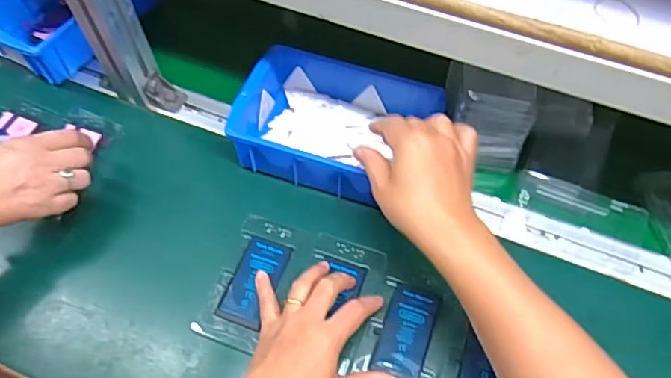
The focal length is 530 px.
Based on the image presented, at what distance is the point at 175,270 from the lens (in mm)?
524

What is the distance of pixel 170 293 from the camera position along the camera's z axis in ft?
1.682

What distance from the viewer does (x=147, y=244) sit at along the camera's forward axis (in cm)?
54.3

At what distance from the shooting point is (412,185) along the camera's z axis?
0.409 meters

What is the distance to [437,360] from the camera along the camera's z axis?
475 millimetres

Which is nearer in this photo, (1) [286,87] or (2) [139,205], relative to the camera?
(2) [139,205]

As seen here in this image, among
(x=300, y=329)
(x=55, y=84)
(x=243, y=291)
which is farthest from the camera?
(x=55, y=84)

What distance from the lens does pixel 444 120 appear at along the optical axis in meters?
0.460

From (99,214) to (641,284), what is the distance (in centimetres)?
55.4

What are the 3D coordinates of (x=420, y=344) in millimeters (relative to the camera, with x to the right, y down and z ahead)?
(77, 141, 483)

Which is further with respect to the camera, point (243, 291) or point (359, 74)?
point (359, 74)

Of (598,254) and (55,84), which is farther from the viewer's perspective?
(55,84)

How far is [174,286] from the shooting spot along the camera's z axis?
516 mm

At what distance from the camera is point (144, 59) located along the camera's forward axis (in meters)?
0.587

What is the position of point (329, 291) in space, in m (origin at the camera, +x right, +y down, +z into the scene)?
(-0.005, 0.089, 0.462)

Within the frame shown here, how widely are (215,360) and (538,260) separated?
0.327 m

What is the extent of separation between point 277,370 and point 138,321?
0.163 m

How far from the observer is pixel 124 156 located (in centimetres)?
59.9

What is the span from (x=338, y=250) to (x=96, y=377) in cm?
24.7

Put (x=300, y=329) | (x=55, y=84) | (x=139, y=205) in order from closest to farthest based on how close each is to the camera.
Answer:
(x=300, y=329) < (x=139, y=205) < (x=55, y=84)

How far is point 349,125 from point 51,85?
0.361 meters

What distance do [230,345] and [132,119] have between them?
0.297m

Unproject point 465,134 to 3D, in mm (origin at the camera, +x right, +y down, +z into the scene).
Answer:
(111, -47, 454)
